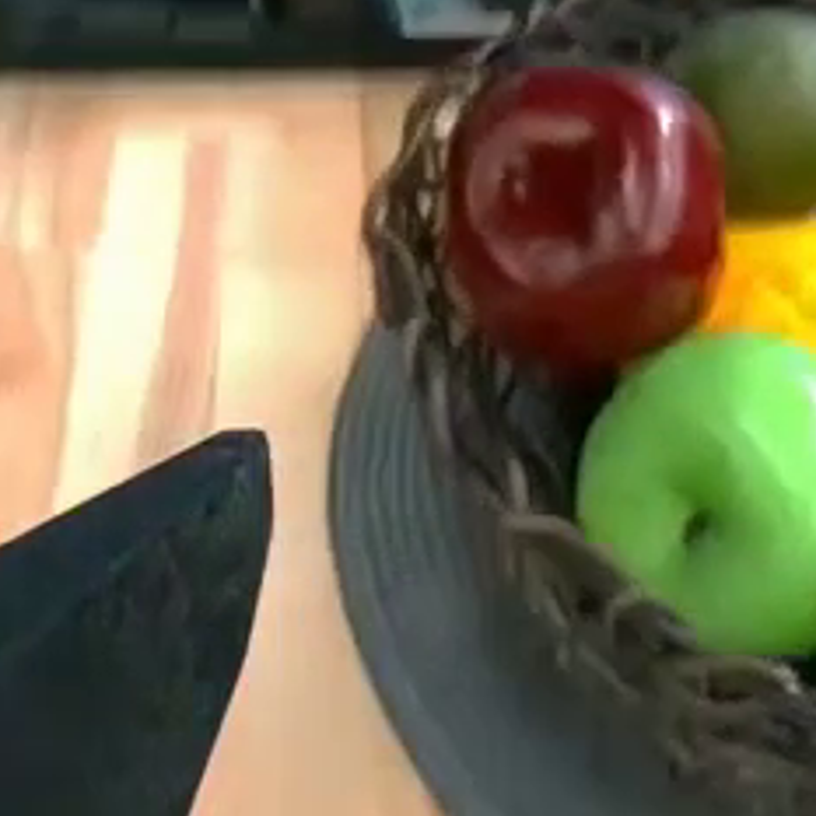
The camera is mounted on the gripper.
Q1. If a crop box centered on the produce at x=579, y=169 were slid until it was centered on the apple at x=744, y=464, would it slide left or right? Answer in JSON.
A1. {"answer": "right"}

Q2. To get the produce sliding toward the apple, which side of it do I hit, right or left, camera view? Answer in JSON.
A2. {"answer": "left"}

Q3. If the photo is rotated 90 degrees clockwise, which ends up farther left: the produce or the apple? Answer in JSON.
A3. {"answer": "the apple"}

